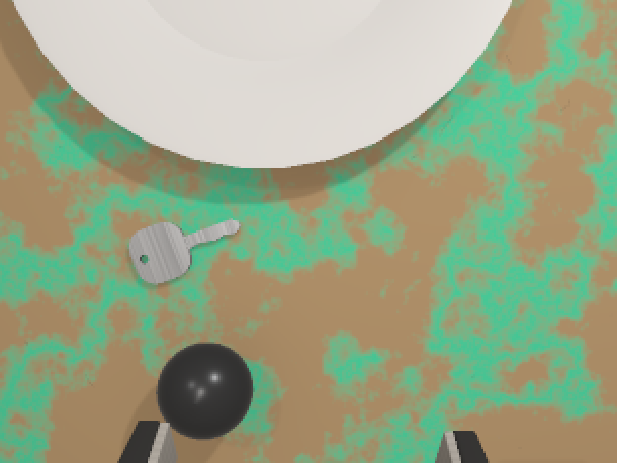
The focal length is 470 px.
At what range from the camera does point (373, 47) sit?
0.207 metres

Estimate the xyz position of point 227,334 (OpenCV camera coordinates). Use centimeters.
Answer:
(-3.7, 4.8, 21.3)

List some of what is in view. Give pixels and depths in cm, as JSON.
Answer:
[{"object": "plate", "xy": [261, 7], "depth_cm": 21.2}, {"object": "key", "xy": [170, 249], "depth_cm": 21.1}, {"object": "ball", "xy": [205, 391], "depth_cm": 17.4}]

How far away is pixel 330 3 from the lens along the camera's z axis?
21.2 centimetres

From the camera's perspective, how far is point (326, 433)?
0.212 meters

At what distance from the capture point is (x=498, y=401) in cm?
21.2

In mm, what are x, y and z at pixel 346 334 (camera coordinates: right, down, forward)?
(18, 48, 213)

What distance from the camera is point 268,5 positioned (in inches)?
8.34

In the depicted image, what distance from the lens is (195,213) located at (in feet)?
0.703

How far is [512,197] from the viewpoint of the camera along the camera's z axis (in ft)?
0.702

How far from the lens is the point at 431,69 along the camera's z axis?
202mm
